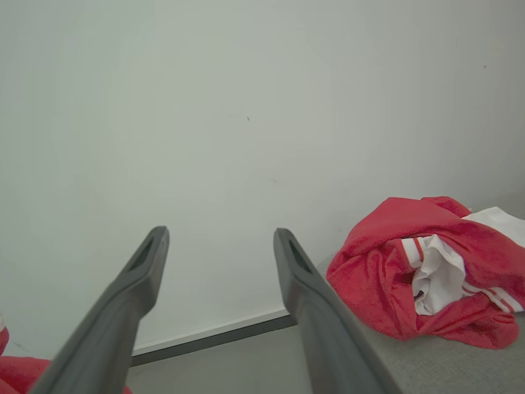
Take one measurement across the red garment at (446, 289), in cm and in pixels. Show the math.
Actual size ≈ 12.2 cm
Edge pixels: (415, 337), (489, 227)
Size in the image = √((489 - 415)² + (337 - 227)²) = 133 px
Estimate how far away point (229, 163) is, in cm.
64.9
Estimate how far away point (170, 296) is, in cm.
76.6
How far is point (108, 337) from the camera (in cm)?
6.5
